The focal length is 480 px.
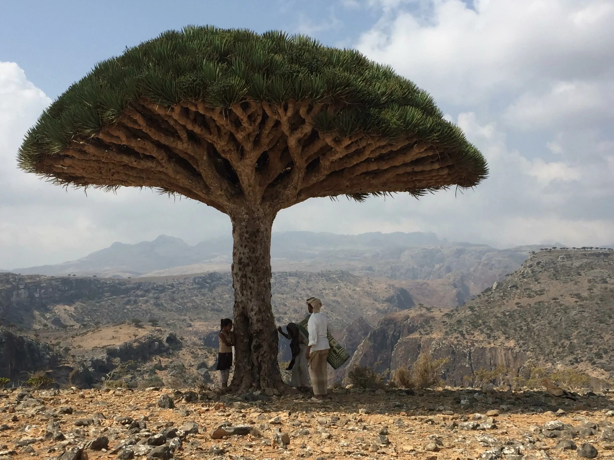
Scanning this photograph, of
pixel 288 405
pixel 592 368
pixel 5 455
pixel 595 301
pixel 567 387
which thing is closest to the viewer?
pixel 5 455

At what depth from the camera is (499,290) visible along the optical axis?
52188 millimetres

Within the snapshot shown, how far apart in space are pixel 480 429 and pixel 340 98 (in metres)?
4.83

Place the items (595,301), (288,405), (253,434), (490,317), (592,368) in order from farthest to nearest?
(490,317), (595,301), (592,368), (288,405), (253,434)

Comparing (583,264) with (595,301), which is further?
(583,264)

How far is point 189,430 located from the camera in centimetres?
499

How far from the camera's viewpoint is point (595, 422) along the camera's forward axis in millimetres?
5879

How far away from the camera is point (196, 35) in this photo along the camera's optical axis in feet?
25.8

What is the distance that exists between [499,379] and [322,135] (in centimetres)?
2494

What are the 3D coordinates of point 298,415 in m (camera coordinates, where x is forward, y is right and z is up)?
(6.14, -0.10, -2.35)

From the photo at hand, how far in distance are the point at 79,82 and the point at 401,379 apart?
8295 mm

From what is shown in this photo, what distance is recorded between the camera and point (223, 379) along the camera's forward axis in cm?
810

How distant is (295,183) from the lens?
8188 millimetres

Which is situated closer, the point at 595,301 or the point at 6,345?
the point at 6,345

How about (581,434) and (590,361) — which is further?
(590,361)

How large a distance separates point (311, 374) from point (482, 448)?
319 cm

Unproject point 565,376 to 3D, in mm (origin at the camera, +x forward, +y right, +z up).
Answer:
(15180, 8109, -4591)

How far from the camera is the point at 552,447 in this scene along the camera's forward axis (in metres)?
4.84

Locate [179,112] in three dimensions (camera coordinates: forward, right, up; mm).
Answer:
(6859, -1802, 1665)

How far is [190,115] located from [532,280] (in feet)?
167

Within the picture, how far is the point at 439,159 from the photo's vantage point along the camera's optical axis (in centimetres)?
820

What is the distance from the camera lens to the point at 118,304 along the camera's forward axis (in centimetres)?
7269

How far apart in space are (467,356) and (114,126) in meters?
40.2
